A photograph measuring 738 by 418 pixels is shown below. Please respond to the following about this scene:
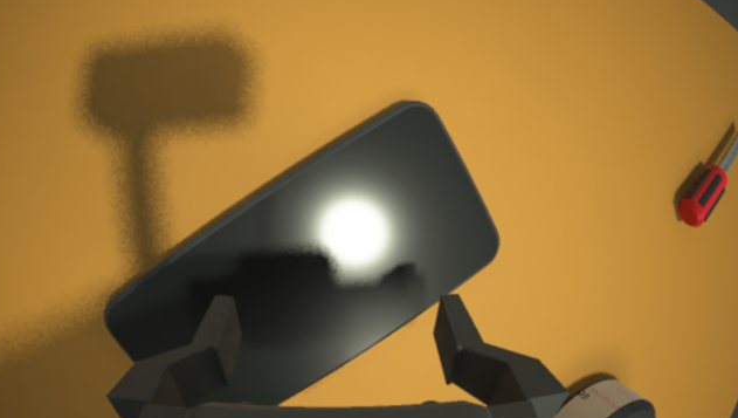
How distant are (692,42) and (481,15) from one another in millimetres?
181

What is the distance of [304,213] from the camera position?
0.125 m

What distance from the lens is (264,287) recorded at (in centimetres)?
12.5

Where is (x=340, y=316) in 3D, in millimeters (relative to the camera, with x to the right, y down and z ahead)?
(-10, 38, 132)

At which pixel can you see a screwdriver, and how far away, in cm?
(710,184), 17.3 cm

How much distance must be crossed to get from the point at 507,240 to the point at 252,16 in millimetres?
131

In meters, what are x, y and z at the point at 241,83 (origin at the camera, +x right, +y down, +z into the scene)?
(-0.043, -0.043, 0.124)

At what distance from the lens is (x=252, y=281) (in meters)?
0.123

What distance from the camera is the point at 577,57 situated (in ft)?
0.514

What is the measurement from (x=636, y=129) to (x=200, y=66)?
206mm

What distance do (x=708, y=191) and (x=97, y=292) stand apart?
311mm

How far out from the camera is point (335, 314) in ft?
0.431

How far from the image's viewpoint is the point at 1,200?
0.336 feet

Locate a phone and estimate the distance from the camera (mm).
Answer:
(322,259), 128 mm

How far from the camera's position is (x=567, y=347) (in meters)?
0.173

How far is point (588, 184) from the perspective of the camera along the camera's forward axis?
0.164 meters
